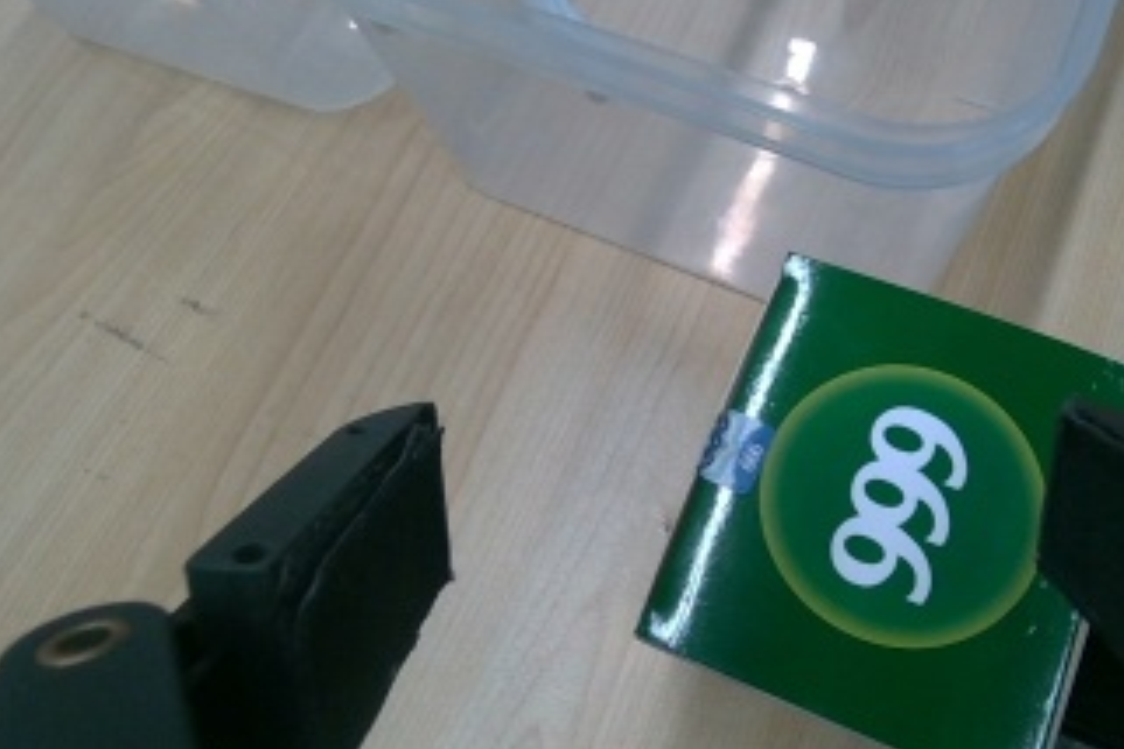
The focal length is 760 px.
The small blue sticker seen at (740, 442) is roughly 1.1 cm across.
Seen from the camera, the small blue sticker seen at (740, 442) lies at a depth of 15.2 cm.
Measured point to point, the glossy green box seen at (852, 589) and the small blue sticker seen at (740, 442) are 3.5 cm apart.
